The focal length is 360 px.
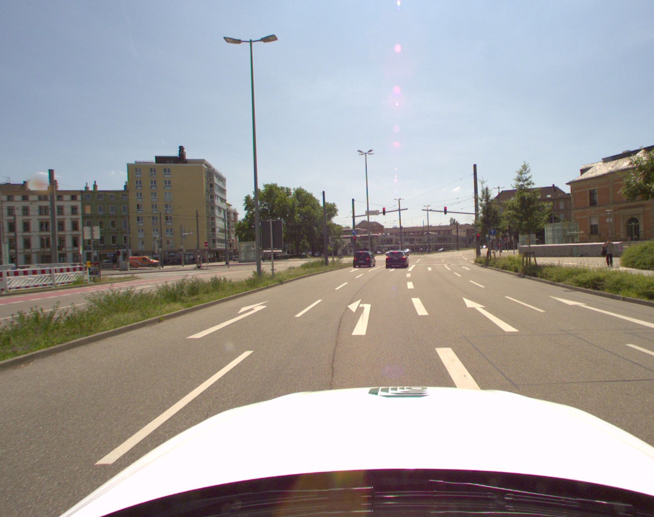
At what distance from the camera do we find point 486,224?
98.3 ft

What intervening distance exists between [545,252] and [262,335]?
39.2 metres

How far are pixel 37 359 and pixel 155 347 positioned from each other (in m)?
1.47

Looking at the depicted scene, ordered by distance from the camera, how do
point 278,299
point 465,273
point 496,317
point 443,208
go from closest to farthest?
1. point 496,317
2. point 278,299
3. point 465,273
4. point 443,208

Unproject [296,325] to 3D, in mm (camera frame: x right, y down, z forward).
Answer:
(-557, 1395, 7868)

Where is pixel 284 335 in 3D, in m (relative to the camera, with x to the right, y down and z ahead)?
(-0.71, 1.40, 6.90)

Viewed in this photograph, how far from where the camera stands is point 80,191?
8898 centimetres

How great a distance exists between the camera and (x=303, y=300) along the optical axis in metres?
11.7

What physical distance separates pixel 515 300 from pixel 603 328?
3978 millimetres

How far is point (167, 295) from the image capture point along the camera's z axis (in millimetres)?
12594

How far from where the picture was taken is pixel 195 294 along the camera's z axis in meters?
14.0

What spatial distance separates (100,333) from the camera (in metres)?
7.69

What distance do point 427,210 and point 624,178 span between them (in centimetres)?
3058

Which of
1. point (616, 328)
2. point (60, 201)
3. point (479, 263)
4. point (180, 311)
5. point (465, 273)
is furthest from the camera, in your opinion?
point (60, 201)

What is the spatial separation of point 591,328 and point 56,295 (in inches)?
816

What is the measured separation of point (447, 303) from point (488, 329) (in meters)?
3.51

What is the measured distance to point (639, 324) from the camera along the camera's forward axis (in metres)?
6.14

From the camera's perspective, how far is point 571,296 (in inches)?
406

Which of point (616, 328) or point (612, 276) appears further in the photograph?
point (612, 276)

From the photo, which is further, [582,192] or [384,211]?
[582,192]

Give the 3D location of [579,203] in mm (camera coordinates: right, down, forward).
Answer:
(39144, -8475, 49405)

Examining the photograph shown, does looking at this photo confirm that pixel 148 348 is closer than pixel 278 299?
Yes

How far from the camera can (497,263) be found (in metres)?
24.3
